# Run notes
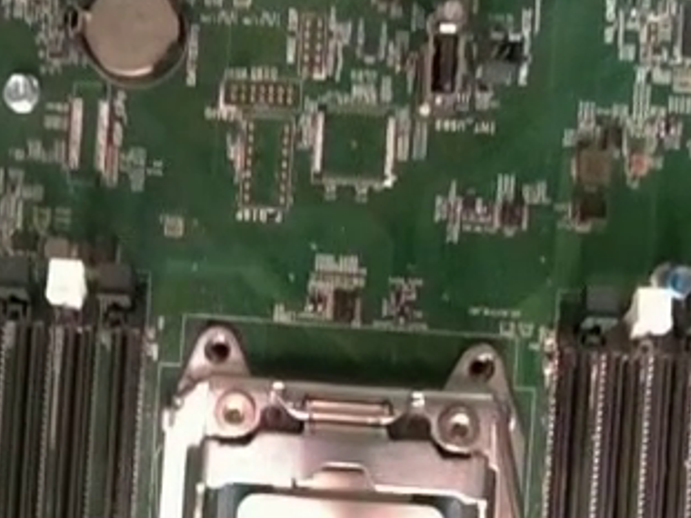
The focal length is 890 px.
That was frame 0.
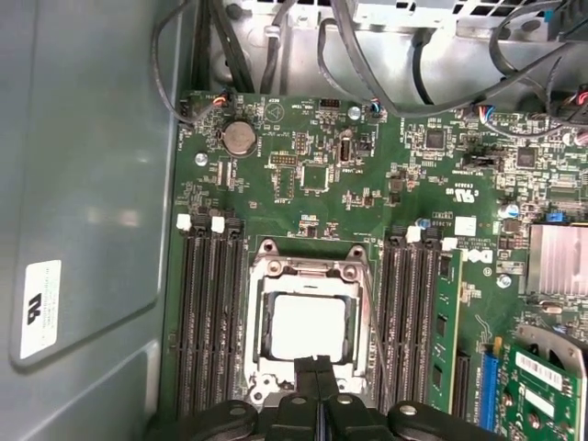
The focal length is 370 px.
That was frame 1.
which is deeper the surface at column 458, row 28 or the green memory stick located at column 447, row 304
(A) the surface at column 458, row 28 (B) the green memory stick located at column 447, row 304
A
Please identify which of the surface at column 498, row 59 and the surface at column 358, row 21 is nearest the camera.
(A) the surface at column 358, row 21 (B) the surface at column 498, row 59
A
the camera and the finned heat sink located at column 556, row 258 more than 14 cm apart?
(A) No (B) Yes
B
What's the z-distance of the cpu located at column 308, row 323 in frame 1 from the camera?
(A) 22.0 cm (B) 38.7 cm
A
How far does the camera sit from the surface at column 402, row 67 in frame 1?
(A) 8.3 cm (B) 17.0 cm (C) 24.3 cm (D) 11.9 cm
C
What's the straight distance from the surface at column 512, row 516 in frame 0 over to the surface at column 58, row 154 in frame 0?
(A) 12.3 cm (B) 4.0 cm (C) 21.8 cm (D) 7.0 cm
A
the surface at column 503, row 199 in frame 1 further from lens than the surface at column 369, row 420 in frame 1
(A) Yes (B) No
A
